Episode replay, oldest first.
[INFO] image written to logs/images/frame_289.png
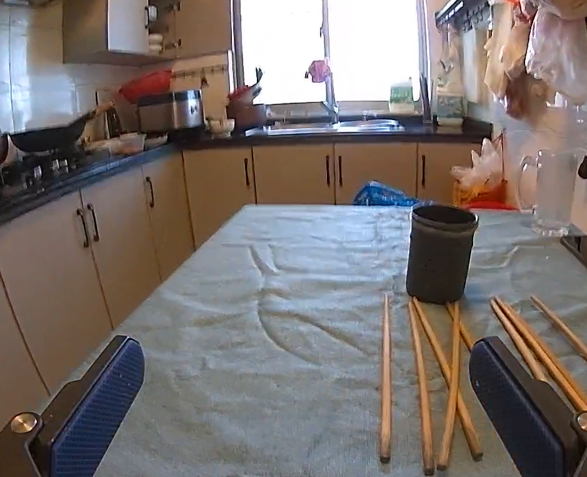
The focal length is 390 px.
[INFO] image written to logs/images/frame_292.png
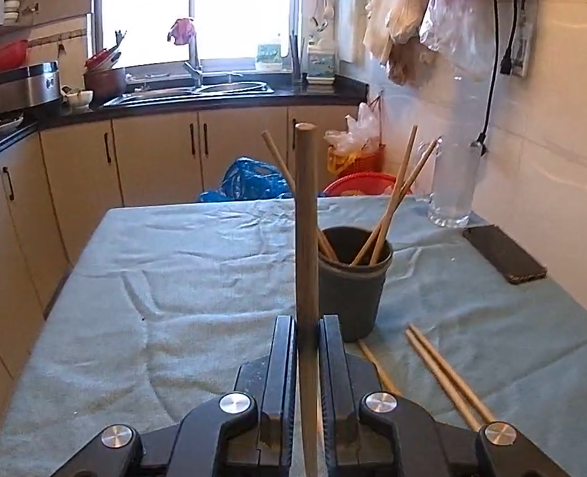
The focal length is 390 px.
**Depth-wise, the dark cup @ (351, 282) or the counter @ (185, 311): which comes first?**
dark cup

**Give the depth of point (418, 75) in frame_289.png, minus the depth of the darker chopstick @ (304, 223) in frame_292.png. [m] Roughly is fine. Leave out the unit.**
1.9

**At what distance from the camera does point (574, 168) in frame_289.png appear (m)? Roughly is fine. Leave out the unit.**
0.6

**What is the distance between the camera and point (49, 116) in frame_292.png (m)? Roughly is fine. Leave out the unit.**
1.4

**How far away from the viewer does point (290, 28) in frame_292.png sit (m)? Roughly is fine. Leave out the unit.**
1.9

